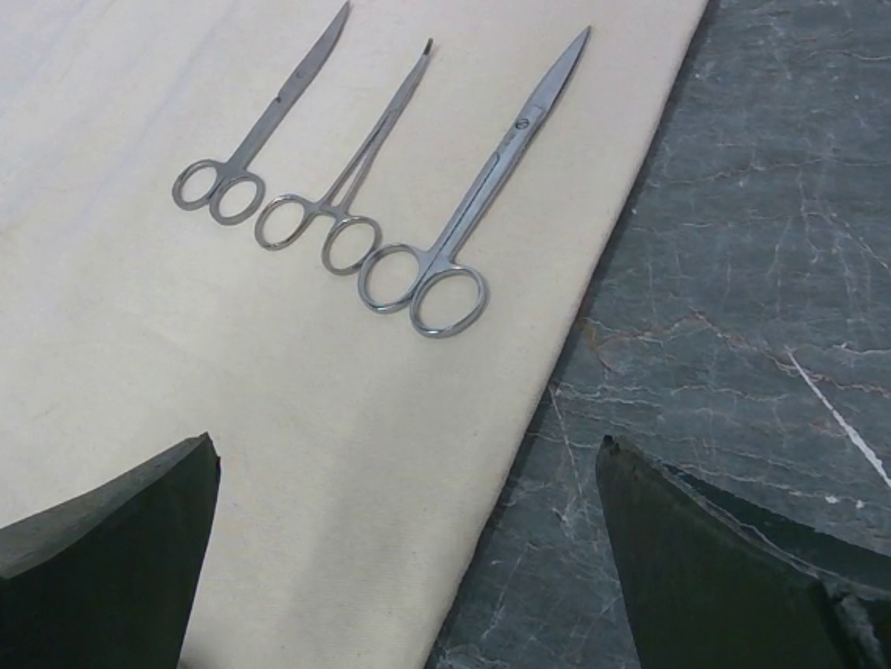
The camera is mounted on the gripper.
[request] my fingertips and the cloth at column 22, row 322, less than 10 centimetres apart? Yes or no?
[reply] No.
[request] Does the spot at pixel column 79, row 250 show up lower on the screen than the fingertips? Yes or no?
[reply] No.
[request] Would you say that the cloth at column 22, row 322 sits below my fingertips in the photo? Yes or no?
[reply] No.
